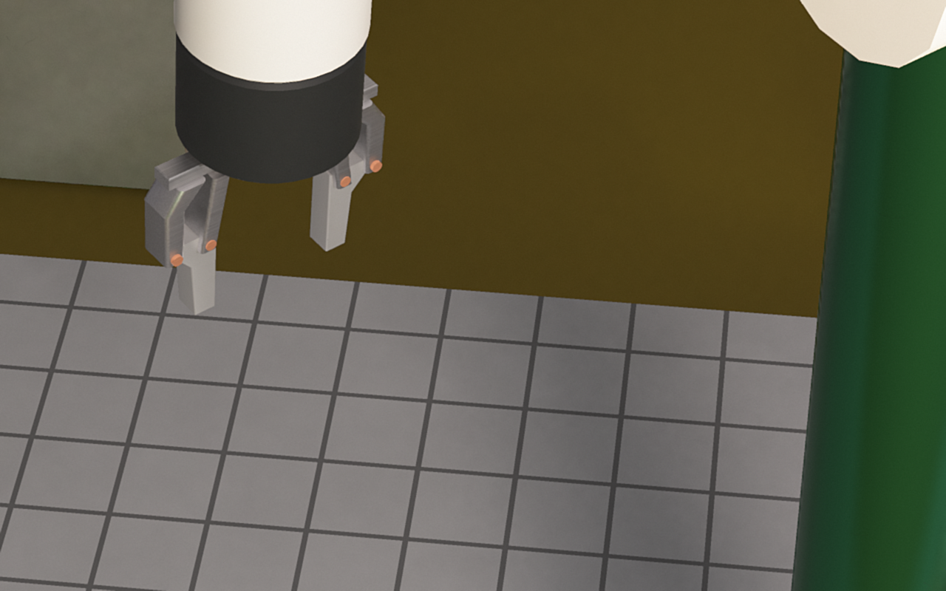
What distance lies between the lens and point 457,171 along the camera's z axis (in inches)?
102.92

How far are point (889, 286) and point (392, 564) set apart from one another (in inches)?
22.29

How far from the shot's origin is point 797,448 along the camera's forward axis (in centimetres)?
146.7

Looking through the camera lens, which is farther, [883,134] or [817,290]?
[817,290]

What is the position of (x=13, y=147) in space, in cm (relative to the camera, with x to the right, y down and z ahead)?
(-35.4, -11.4, 257.6)

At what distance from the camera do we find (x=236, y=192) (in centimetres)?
259.3

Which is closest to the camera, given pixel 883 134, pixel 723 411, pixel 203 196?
pixel 883 134

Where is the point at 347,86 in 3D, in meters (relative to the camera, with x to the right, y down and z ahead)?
(-0.045, -0.075, 1.191)

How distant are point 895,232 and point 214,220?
41.6 centimetres

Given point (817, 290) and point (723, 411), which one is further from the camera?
point (817, 290)

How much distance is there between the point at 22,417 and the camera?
4.851ft

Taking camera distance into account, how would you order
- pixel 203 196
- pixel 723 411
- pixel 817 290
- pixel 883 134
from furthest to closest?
pixel 817 290 > pixel 723 411 > pixel 203 196 > pixel 883 134

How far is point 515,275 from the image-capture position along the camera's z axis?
2523 millimetres

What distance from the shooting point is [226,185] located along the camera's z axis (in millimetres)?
1221

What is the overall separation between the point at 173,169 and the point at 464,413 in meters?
0.310

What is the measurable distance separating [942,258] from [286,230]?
1.712 meters

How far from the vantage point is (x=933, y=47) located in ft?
2.620

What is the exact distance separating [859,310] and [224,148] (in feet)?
1.198

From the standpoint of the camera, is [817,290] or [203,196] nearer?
[203,196]

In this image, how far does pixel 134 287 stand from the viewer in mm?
1543

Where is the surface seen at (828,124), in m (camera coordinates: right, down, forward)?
(0.284, -0.136, 2.660)

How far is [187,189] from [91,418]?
0.292m

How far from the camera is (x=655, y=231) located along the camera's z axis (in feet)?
8.404
